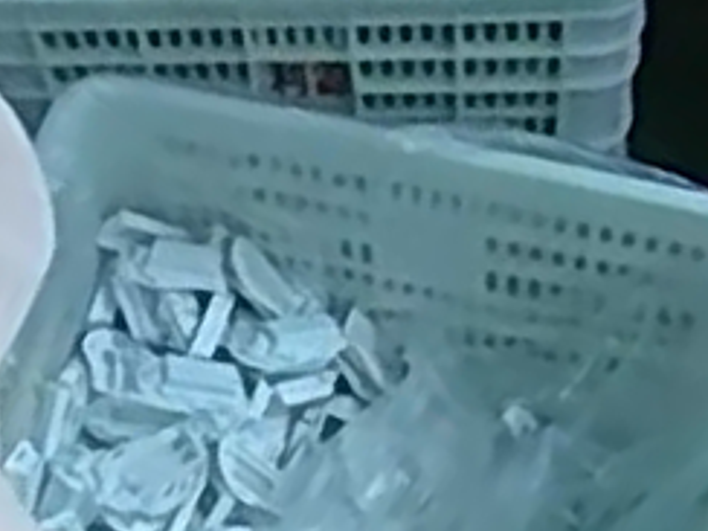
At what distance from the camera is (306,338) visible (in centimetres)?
141.4

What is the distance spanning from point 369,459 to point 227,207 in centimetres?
22.0

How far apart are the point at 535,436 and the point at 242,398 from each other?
0.731ft

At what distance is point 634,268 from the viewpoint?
1302 millimetres

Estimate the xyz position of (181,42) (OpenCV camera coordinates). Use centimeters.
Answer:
(-13.5, -17.4, 141.3)

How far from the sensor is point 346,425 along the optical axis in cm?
139.4

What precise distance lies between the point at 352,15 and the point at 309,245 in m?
0.178

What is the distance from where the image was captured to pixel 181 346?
137.4cm

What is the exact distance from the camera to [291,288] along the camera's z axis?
4.681 ft

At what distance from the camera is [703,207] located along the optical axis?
1224 millimetres

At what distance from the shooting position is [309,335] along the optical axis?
141.4 cm

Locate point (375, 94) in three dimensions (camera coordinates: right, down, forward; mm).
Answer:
(17, -137, 1451)

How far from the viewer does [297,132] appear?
51.18 inches

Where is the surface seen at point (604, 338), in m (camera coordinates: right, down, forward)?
(0.191, 0.055, 1.376)

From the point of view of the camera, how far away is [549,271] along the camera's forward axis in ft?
4.406
